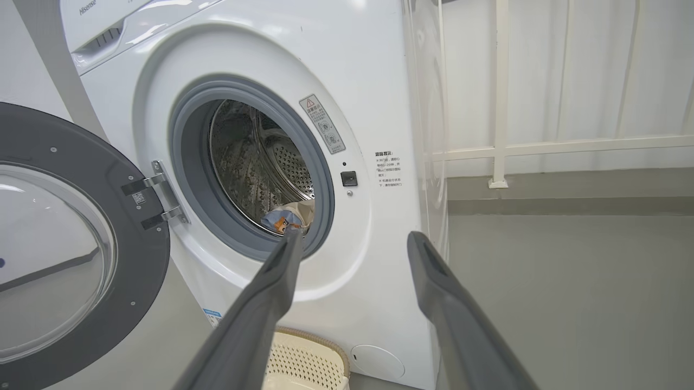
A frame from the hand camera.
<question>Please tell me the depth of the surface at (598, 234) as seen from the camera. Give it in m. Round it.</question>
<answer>0.81 m</answer>
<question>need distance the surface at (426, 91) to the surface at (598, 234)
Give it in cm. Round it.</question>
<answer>87 cm</answer>
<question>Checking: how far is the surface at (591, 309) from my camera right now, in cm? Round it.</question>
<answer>58 cm</answer>
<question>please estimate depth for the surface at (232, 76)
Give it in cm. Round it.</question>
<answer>36 cm</answer>
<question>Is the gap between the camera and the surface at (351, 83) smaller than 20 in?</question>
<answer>yes</answer>
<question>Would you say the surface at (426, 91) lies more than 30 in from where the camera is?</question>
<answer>no</answer>
